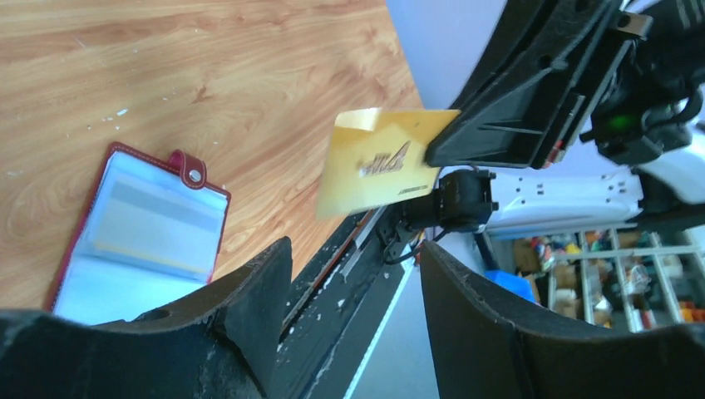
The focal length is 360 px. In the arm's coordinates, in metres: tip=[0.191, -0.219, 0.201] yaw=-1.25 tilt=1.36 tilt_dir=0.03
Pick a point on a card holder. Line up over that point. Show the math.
Card holder: pixel (138, 261)
Spot straight below the gripper: (148, 275)
Gap right in the image ~ -0.009 m
Gap up in the image ~ 0.008 m
Image right, in the arm's axes = (cos(yaw), sin(yaw)) = (cos(-1.25), sin(-1.25)) = (0.315, -0.949)
Image up, in the arm's axes = (-sin(yaw), cos(yaw)) = (0.949, 0.315)
Move = gap right * image right + gap up * image up = -0.009 * (0.315, -0.949) + 0.008 * (0.949, 0.315) = (0.005, 0.011) m
Goal = tip + move = (0.191, -0.219) + (0.005, 0.011) = (0.196, -0.208) m
Distance to move = sqrt(0.005**2 + 0.011**2) = 0.012 m
Lined up already (within 0.02 m)? 0.012 < 0.02, so yes
